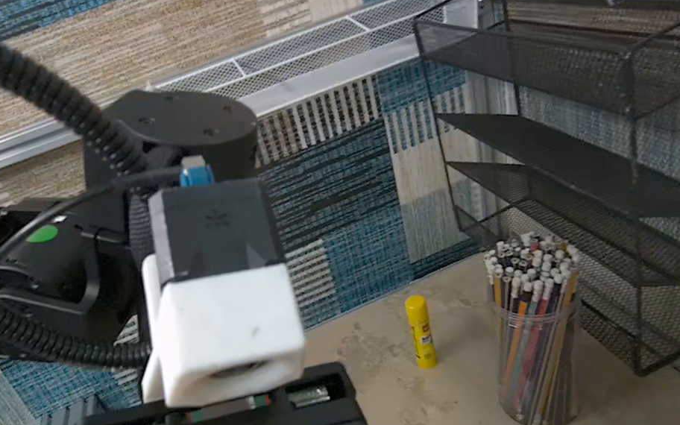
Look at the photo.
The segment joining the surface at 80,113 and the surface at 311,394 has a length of 12.3 centimetres.
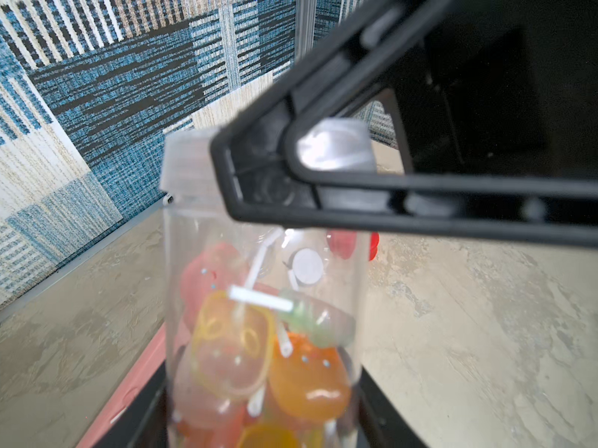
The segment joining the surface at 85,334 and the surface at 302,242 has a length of 41.3 centimetres.
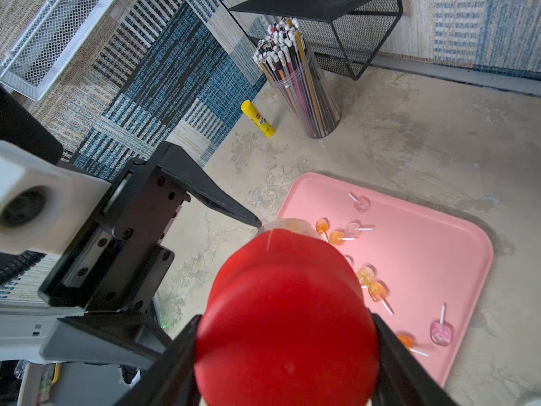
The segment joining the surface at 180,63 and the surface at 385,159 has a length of 54.9 centimetres.
